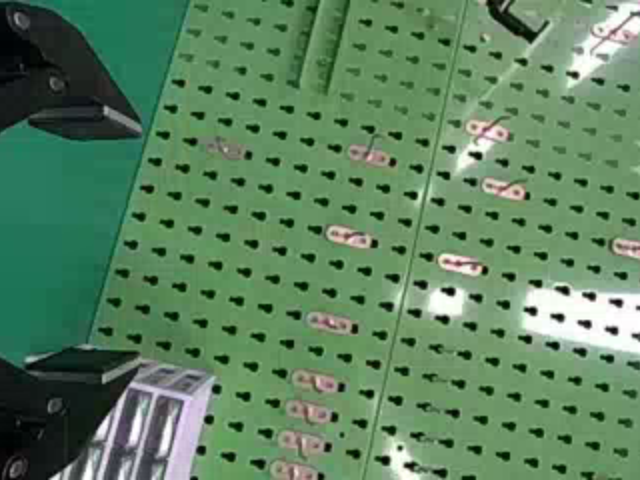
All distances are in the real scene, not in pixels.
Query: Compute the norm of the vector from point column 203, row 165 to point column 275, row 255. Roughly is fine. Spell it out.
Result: Two hundred three millimetres.
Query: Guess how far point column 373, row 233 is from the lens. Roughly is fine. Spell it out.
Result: Seven hundred fifty-four millimetres.
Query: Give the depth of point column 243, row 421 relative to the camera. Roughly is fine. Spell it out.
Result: Seven hundred ten millimetres.
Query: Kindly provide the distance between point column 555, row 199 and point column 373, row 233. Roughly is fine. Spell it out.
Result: Three hundred thirty-eight millimetres.
